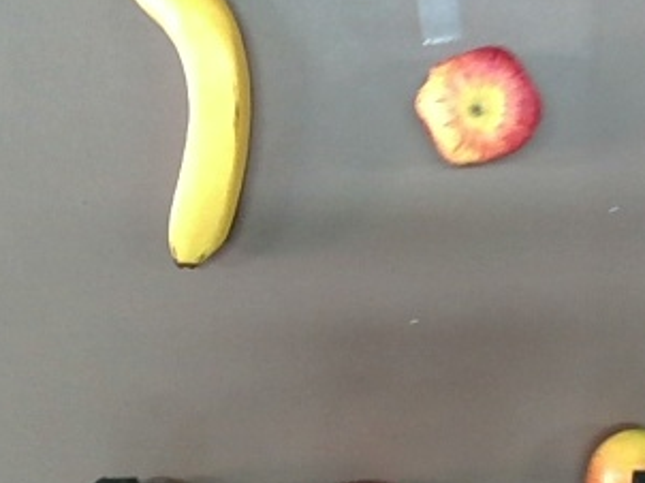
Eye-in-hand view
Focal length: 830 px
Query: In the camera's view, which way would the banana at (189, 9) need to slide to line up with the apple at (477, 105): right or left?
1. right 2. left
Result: 1
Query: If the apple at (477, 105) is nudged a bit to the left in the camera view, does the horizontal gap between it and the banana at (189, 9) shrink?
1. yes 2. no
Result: 1
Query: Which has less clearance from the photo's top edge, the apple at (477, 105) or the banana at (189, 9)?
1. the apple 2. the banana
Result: 2
